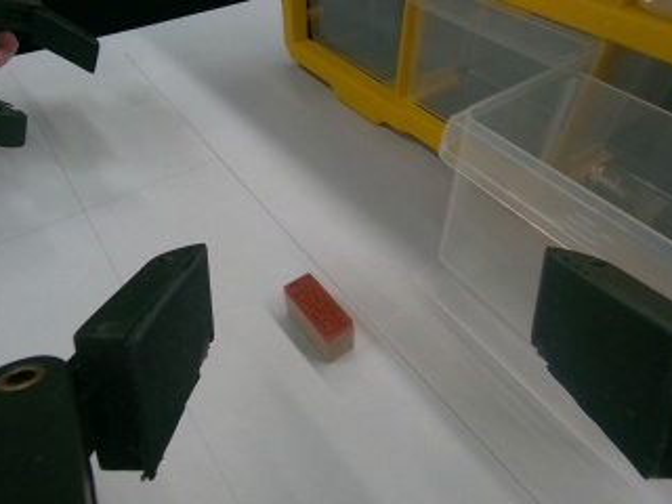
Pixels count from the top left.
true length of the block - 4.1 centimetres.
